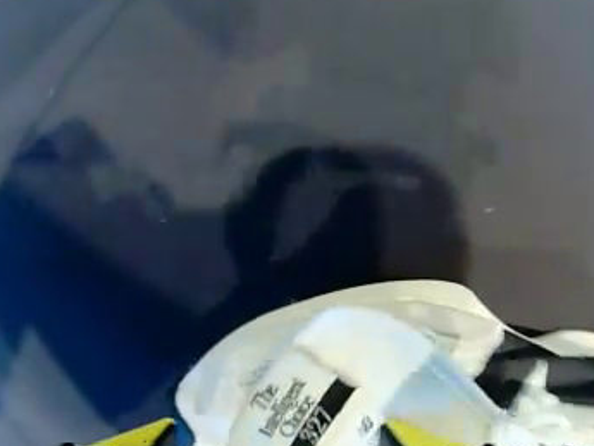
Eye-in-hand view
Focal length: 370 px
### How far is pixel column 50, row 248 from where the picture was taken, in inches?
6.5 in

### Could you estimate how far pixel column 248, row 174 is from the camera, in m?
0.169 m

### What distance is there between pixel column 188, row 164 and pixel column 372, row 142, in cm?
8.8 cm

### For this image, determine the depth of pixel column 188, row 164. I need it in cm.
16.8 cm

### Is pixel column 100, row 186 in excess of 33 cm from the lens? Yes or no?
No

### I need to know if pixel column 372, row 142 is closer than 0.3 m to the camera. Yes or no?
Yes

